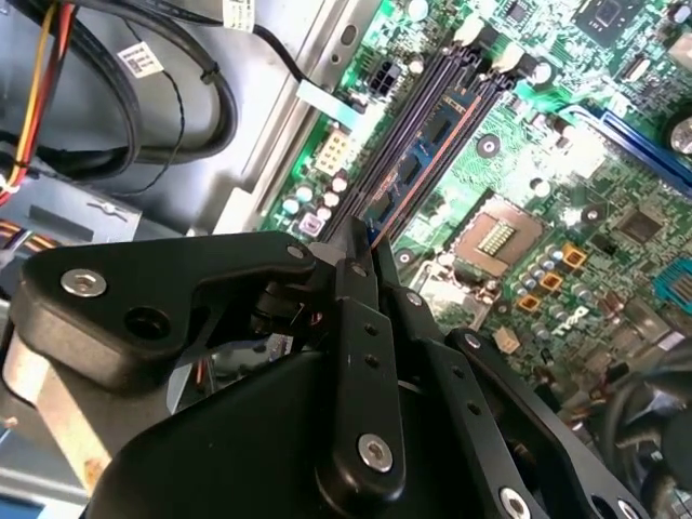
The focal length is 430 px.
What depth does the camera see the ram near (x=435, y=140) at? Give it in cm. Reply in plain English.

Seen from the camera, the ram near (x=435, y=140) lies at a depth of 20.6 cm.

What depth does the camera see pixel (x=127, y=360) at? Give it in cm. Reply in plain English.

From the lens, pixel (x=127, y=360) is about 6.3 cm away.

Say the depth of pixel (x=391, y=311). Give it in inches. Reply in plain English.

Seen from the camera, pixel (x=391, y=311) lies at a depth of 4.7 in.

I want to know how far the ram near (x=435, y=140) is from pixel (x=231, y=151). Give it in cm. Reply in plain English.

Going straight from the ram near (x=435, y=140) to pixel (x=231, y=151) covers 10.6 cm.

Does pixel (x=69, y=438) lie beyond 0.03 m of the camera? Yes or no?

yes

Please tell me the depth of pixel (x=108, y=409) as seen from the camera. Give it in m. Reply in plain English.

Measured from the camera, pixel (x=108, y=409) is 0.064 m away.

